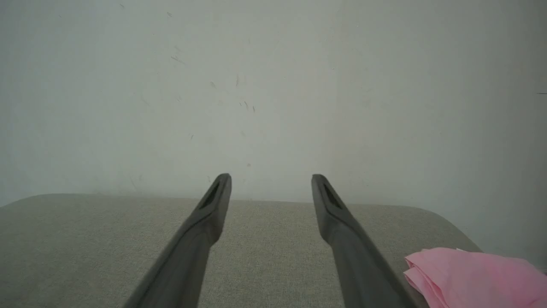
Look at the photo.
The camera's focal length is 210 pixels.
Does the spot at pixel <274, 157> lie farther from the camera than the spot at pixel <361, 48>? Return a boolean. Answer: true
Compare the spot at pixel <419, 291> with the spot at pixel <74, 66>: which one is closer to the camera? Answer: It's the spot at pixel <419, 291>.
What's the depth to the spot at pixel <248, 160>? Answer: Roughly 57.2 cm from the viewpoint.
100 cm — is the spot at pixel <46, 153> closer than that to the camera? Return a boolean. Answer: true
